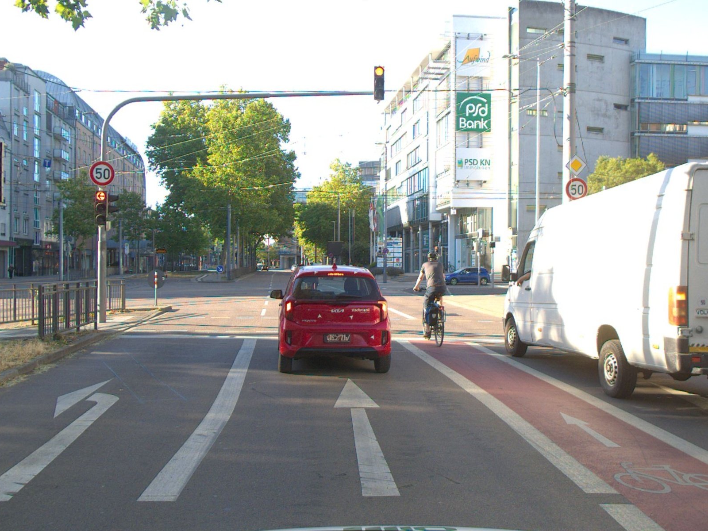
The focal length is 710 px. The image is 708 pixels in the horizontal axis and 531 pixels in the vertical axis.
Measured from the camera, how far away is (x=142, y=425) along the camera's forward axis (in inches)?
266

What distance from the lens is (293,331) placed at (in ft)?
31.6

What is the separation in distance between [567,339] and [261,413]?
5.09 meters

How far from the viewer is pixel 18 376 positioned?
932cm

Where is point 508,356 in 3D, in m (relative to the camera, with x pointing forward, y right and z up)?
(12.33, 2.66, -1.50)

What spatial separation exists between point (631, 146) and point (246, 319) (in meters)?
61.5

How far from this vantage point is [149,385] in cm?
881

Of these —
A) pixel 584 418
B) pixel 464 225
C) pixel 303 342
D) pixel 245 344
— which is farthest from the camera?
pixel 464 225

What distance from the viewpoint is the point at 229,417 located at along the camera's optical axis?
280 inches

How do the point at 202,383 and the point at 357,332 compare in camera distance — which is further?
the point at 357,332

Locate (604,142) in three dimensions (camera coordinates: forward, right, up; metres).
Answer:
(69.55, 24.55, 11.43)

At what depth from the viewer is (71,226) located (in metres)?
68.1

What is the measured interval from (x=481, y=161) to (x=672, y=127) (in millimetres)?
19159

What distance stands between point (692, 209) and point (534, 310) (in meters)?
4.44

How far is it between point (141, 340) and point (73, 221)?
57419 mm

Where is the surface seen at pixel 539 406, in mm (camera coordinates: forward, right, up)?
(7885, 2048, -1488)

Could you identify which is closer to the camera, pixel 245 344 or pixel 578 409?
pixel 578 409

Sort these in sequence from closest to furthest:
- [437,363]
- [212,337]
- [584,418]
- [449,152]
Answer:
[584,418] → [437,363] → [212,337] → [449,152]

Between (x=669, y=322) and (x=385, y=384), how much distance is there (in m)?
3.42

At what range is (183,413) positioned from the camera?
7268mm

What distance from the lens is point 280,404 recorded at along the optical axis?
25.6 feet

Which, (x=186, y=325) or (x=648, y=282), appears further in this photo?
(x=186, y=325)

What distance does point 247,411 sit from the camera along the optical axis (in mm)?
7424
